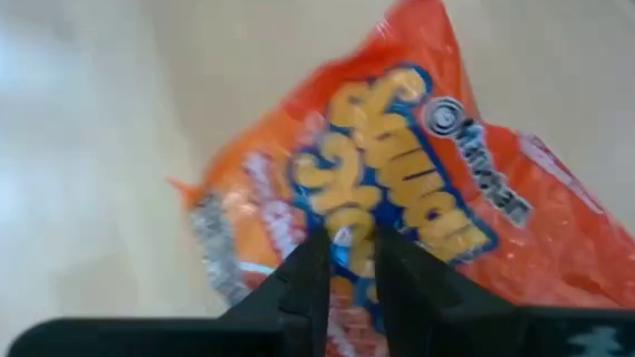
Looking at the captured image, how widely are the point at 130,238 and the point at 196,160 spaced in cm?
4.9

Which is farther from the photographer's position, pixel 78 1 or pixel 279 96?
pixel 78 1

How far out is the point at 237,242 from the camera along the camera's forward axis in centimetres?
11.7

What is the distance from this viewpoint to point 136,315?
15.9cm

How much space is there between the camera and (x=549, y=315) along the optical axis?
0.040 meters

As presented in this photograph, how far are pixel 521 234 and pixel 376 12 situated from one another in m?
0.106

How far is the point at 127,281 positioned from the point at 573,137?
19.0 centimetres

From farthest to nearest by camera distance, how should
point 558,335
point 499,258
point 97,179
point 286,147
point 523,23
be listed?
point 97,179 → point 523,23 → point 286,147 → point 499,258 → point 558,335

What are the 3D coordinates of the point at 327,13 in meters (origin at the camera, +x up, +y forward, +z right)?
(0.071, 0.159, 0.004)

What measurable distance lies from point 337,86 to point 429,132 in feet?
0.103

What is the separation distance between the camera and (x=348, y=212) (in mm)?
103

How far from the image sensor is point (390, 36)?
110 mm

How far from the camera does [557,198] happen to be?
97mm

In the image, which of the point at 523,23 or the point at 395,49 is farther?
the point at 523,23

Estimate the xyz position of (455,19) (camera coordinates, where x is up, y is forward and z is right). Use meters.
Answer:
(0.063, 0.145, 0.055)

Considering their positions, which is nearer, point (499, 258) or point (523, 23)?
point (499, 258)

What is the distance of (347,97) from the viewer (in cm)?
10.9

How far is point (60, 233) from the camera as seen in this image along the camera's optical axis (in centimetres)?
17.5

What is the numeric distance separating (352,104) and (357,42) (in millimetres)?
58

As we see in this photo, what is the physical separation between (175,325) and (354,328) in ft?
0.259

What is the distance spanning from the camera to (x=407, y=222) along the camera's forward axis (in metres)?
0.099

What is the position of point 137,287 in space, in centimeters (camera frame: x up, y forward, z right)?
(-4.9, 16.1, -8.1)

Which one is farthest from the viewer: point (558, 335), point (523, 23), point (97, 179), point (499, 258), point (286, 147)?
point (97, 179)
